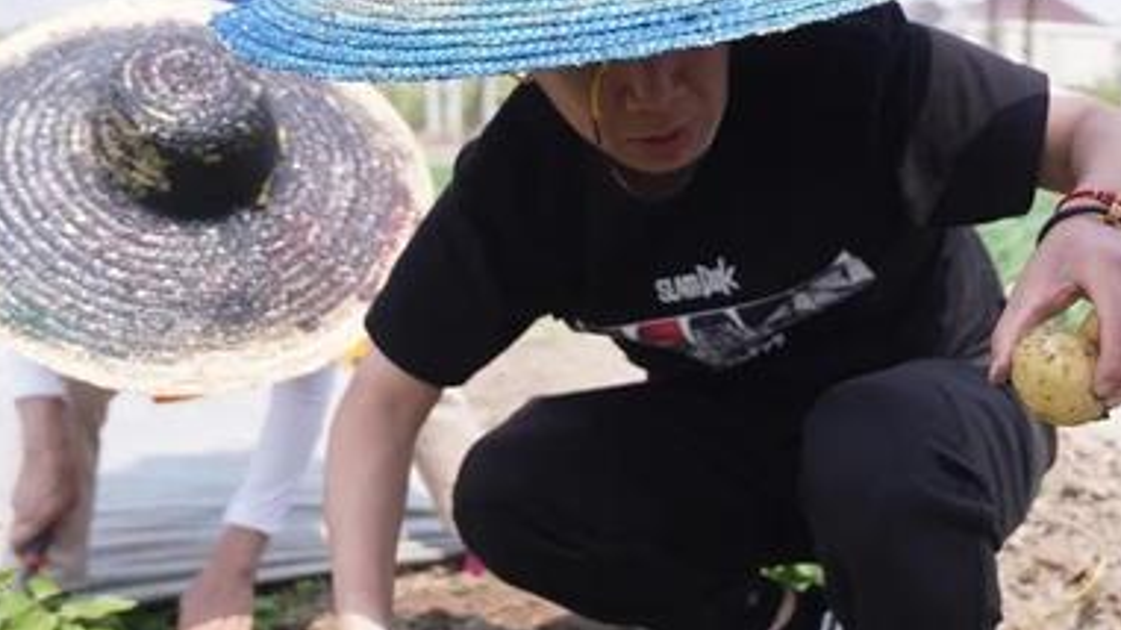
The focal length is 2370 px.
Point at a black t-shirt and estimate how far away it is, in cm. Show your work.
Location: (748, 219)
Edge pixels: (372, 307), (1043, 148)
Size in pixels = sqrt((1043 - 372)^2 + (307 - 148)^2) = 690 px
Physical size: about 59.8 cm
Depth = focal length * physical size / size in pixels = 2370 * 59.8 / 690 = 205.4 cm
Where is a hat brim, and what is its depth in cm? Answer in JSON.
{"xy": [569, 7], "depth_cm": 170.6}
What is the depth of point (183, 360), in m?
2.282
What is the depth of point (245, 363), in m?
2.296
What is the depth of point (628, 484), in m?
2.187
